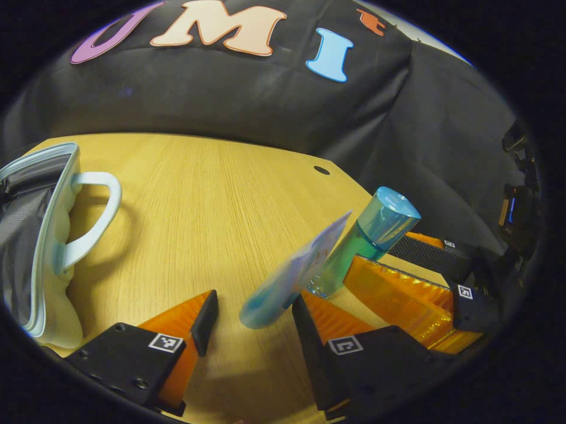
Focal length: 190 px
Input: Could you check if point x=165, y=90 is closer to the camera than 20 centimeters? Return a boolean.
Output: false
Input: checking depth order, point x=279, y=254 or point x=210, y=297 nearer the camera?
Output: Depth-wise, of point x=279, y=254 and point x=210, y=297, the nearer is point x=210, y=297.
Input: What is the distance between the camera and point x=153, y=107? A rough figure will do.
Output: The depth of point x=153, y=107 is 36 centimeters.
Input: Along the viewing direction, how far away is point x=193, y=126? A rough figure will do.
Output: The distance between the lens and point x=193, y=126 is 46 centimeters.
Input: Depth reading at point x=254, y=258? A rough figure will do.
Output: Looking through the camera, point x=254, y=258 is about 21 centimeters away.
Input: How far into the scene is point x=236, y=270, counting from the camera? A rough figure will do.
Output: Along the camera's viewing axis, point x=236, y=270 is 18 centimeters out.
